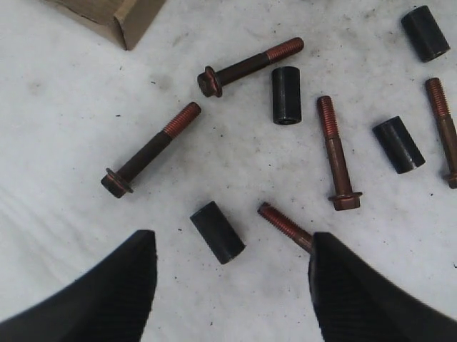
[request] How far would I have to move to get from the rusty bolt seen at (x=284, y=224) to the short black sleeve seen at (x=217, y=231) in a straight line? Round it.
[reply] About 0.04m, straight-line.
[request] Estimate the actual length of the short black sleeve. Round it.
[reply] It's about 0.03m long.
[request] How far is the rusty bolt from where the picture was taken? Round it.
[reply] 0.21m.
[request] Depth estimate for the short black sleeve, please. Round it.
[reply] Estimated at 0.20m.
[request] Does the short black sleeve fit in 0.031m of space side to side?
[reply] Yes
